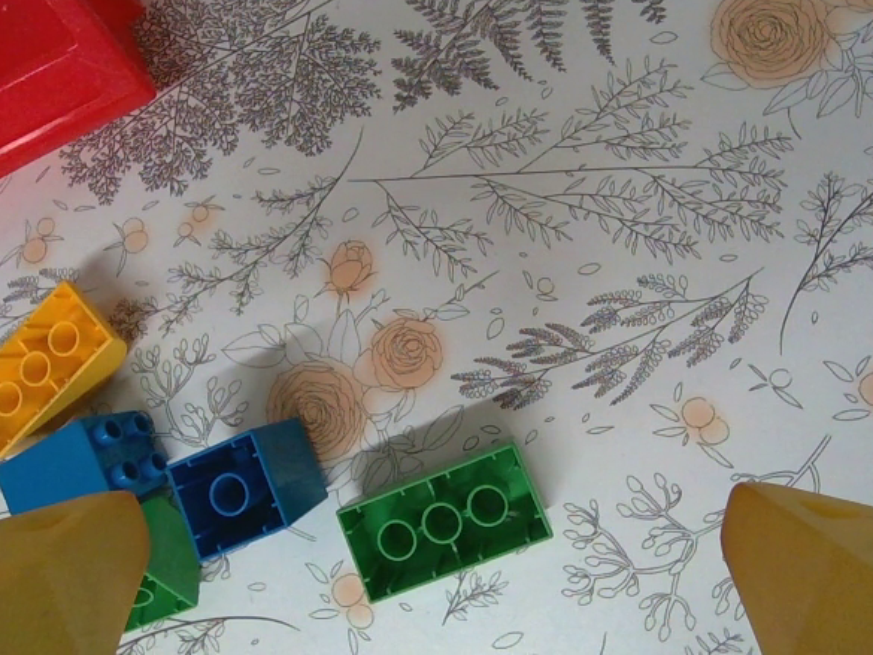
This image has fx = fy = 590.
how much further does the gripper need to advance to be level with the blue lego near <242, 490>
(a) 5 centimetres
(b) 7 centimetres
Answer: b
With respect to the gripper, is the blue lego near <242, 490> located on the left or on the right?
(a) right
(b) left
Answer: b
What is the current distance between the fingertips and the three-stud green brick near <432, 527>?
(a) 10 centimetres
(b) 4 centimetres
(c) 18 centimetres
(d) 6 centimetres
Answer: a
